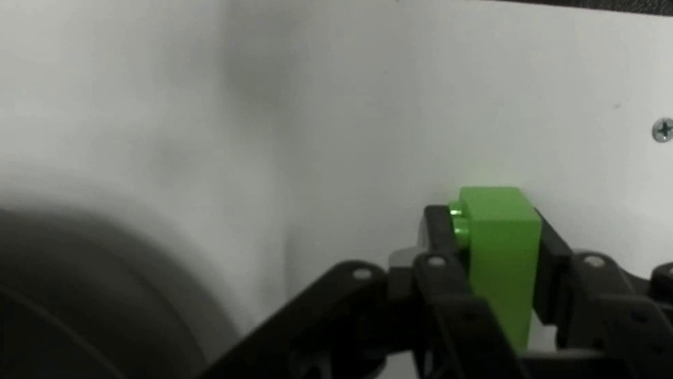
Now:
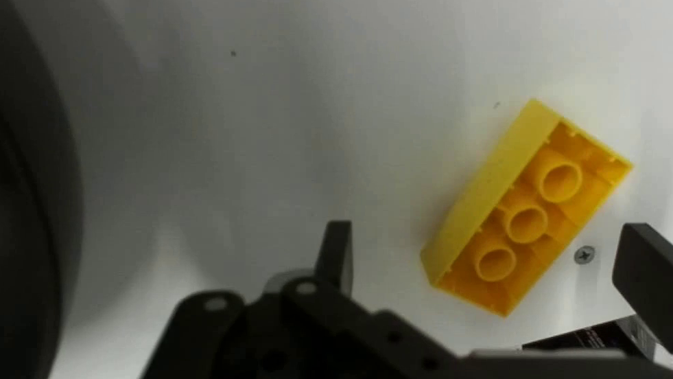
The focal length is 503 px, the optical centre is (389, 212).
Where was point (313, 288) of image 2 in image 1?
on the gripper
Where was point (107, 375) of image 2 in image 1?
out of view
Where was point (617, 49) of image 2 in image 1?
out of view
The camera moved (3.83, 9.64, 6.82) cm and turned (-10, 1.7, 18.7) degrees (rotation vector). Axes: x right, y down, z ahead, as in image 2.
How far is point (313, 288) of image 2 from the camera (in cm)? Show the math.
In image 1: it moves with the camera, so can't triangulate
Depth by eye ≈ 11.5 cm
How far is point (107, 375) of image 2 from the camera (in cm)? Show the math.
In image 1: out of view, so can't triangulate
Depth by eye ≈ 18.8 cm
